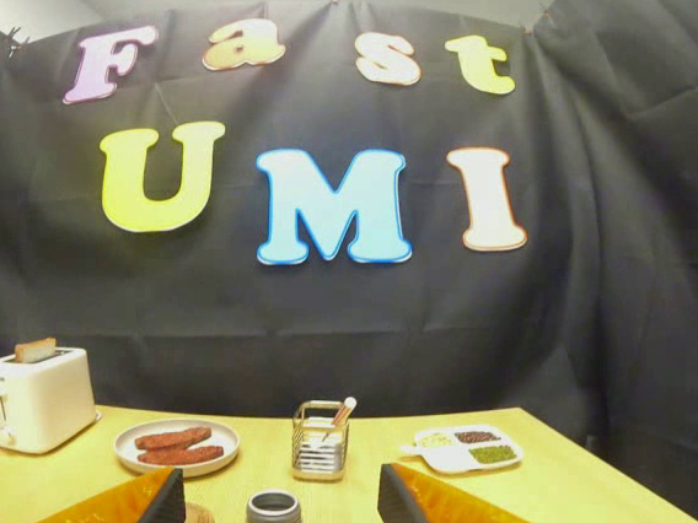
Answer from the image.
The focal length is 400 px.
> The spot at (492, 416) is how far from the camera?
Around 0.657m.
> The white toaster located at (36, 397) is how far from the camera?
Around 0.429m.
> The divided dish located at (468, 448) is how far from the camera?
Around 0.507m.
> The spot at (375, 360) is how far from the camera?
Around 0.810m.
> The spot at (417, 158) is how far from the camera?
Around 0.893m.
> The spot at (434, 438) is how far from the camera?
Around 0.552m.
